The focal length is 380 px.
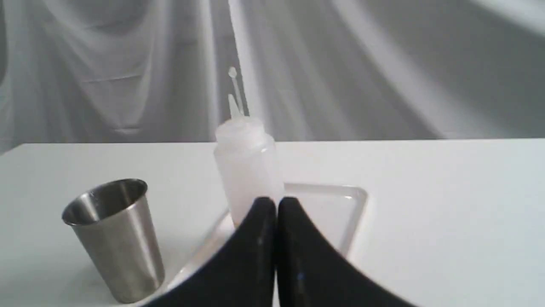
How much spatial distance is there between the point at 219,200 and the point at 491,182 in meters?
0.421

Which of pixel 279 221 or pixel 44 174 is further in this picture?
pixel 44 174

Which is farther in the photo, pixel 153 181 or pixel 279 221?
pixel 153 181

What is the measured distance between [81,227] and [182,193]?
0.969 feet

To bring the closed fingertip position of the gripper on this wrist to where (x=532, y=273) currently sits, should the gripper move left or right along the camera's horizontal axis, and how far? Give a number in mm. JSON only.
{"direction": "right", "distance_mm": 274}

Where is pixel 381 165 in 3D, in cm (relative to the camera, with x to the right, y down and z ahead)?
(19.1, 3.6, 67.1)

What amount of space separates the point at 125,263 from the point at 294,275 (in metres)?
0.389

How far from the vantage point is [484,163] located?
0.628 meters

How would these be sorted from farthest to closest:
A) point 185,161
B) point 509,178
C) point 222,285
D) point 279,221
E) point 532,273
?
1. point 185,161
2. point 509,178
3. point 532,273
4. point 279,221
5. point 222,285

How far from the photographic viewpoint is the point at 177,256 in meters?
0.514

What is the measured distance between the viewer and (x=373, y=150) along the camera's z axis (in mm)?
727

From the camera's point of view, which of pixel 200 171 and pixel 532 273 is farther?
pixel 200 171

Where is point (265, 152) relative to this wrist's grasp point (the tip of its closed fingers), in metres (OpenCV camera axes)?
(-0.011, -0.018, 0.315)

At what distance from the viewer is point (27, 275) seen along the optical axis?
1.689 feet

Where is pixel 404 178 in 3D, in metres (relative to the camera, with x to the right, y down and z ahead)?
(0.213, 0.056, 0.618)

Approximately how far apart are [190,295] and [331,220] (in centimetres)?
49.8

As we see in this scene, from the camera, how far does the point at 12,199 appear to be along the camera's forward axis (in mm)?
737

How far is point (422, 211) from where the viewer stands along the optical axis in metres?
0.533

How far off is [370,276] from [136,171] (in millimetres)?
533

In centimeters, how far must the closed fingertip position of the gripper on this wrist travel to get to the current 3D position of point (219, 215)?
48.3

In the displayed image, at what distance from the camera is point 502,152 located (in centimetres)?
65.2

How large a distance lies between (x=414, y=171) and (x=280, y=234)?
1.923ft

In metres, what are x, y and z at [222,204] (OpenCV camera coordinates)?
(-0.082, 0.098, 0.620)

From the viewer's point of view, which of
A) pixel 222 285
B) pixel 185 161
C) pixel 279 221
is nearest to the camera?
pixel 222 285

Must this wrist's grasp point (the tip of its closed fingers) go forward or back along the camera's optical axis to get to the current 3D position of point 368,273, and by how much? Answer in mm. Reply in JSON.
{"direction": "forward", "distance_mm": 319}

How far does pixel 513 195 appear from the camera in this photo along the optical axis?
538 mm

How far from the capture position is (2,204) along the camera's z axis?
0.724 metres
